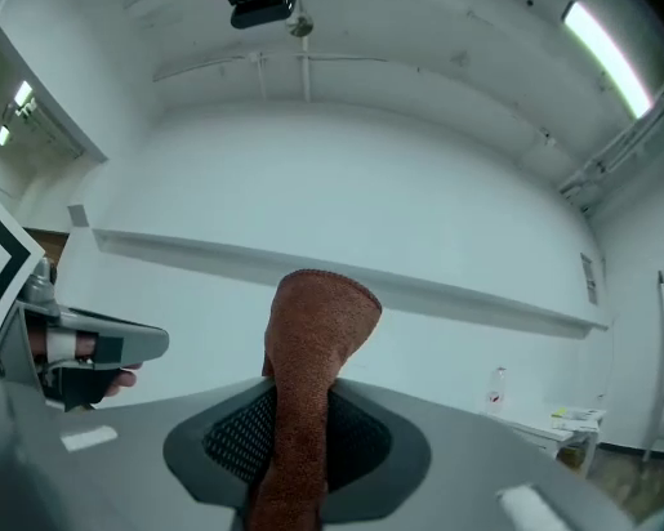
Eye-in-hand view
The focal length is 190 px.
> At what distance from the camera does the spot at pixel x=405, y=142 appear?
Around 1.393 m.
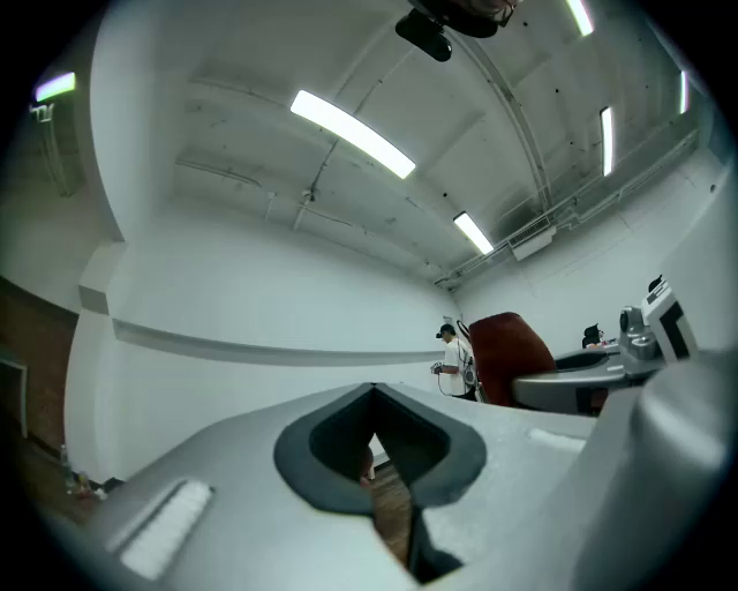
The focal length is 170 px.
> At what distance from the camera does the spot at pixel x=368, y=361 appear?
Around 2.099 m.
